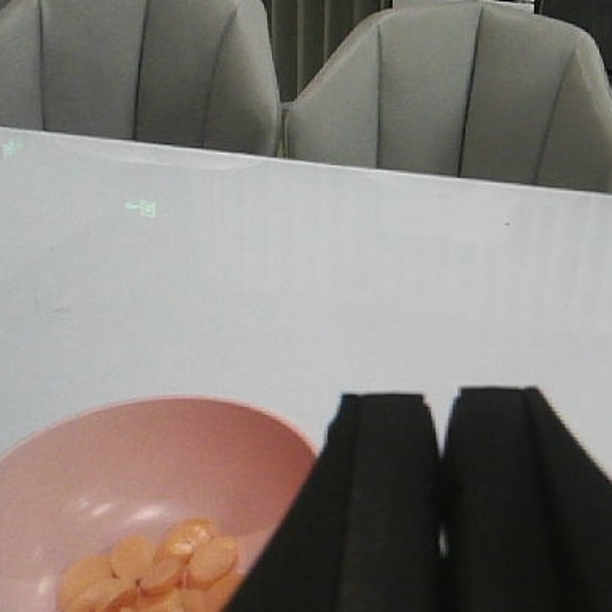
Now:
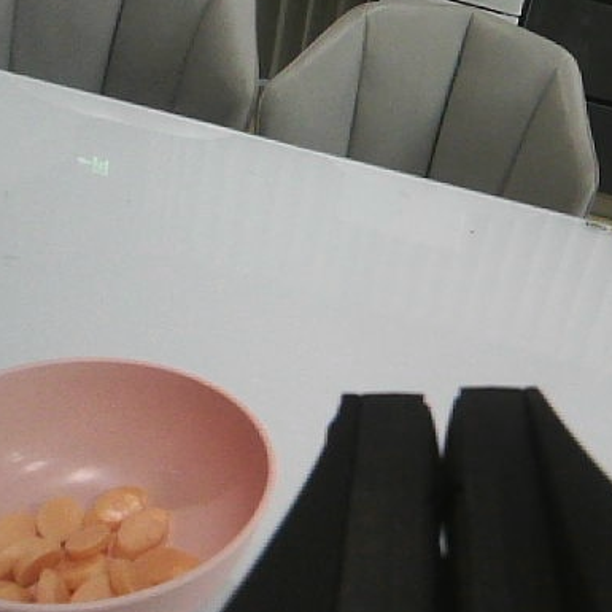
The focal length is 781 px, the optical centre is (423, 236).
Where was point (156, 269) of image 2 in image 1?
[202, 302]
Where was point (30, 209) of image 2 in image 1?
[76, 260]
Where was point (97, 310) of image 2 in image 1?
[149, 350]
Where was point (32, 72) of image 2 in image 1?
[65, 128]
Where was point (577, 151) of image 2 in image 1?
[607, 128]
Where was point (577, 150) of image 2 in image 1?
[607, 127]
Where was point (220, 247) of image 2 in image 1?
[261, 272]
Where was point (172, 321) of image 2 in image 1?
[222, 352]
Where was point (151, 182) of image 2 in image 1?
[188, 218]
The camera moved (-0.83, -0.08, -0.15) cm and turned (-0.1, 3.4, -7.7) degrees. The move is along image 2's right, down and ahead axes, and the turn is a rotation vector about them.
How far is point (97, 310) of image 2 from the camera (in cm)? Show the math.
Same point in image 1: (149, 350)
Lens distortion: small
Without the rotation = (149, 350) rotated by (0.1, -3.4, 7.7) degrees = (83, 310)
Parallax in x = 83 - 97 = -14 px
Pixels from centre = 83 - 423 = -340 px
Depth = (focal length × move right - pixels from centre × move ahead) / parallax = (781 × (-0.83) - (-340) × (-0.15)) / (-14) = (-648.23 - 51) / (-14) = -699.23 / (-14) = 49.9 cm
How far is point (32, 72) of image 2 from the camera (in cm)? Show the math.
Same point in image 1: (65, 128)
Lens distortion: small
Without the rotation = (65, 128) rotated by (0.1, -3.4, 7.7) degrees = (26, 72)
Parallax in x = 26 - 32 = -6 px, too small to triangulate
Depth ≈ 114.6 cm
